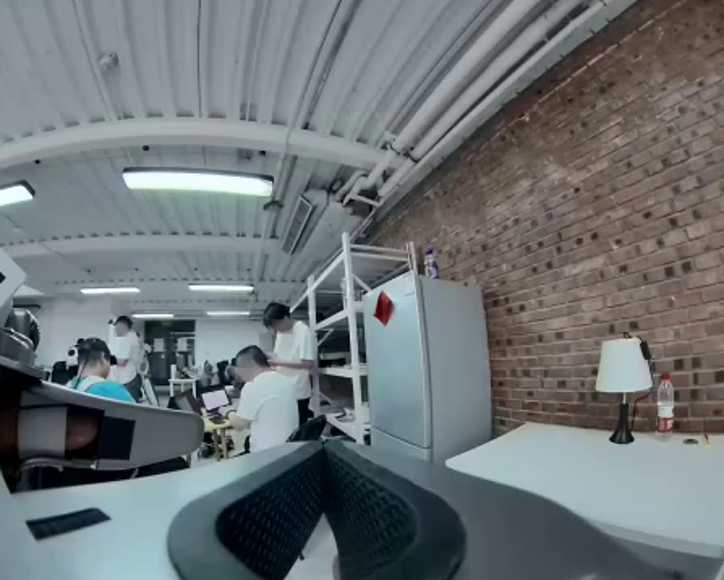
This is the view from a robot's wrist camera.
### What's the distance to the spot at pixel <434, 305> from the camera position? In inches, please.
46.9 inches

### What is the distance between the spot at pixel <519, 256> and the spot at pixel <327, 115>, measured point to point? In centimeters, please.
163.6 centimeters

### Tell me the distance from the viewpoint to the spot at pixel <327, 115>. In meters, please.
1.716 meters

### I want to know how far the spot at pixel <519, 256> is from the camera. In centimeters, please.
127.9 centimeters

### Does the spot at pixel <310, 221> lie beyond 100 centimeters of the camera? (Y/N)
Y

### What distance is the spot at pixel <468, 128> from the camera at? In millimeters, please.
1526 millimeters

